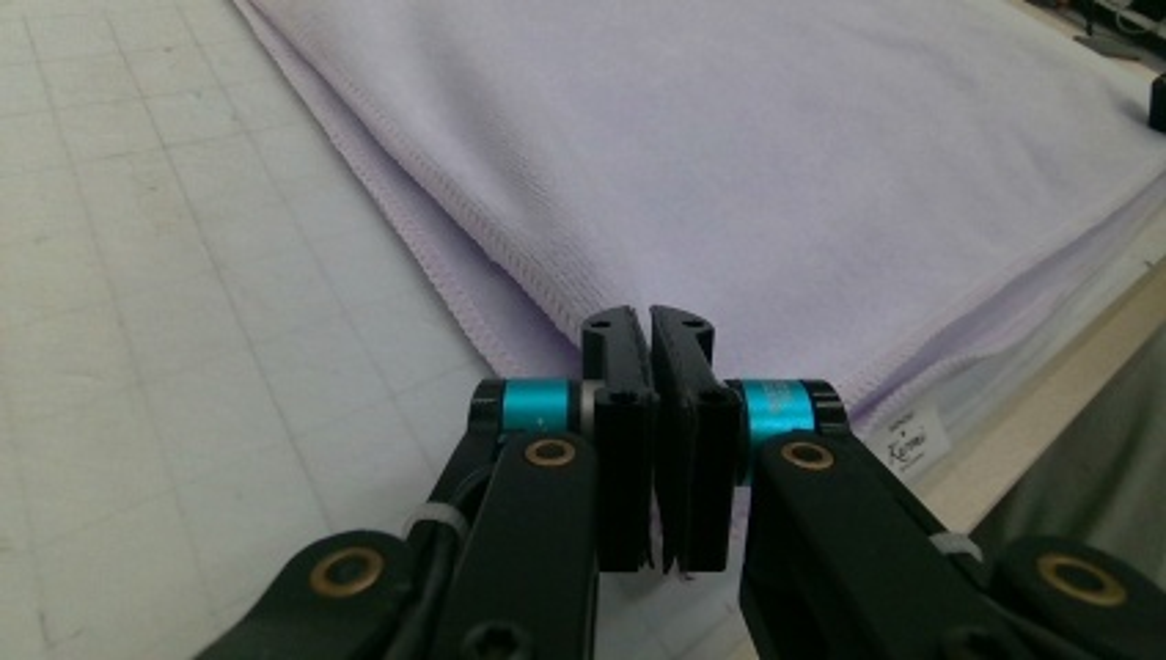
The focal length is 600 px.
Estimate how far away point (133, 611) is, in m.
0.092
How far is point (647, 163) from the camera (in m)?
0.189
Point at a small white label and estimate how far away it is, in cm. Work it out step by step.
Pixel: (908, 444)
Edges: (896, 418), (928, 463)
Apparent size = √((928 − 896)² + (463 − 418)²) = 55 px
Physical size ≈ 1.2 cm
Distance from the camera = focal length × physical size ÷ apparent size = 600 × 1.2 ÷ 55 = 13.1 cm
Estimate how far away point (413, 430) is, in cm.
12.0
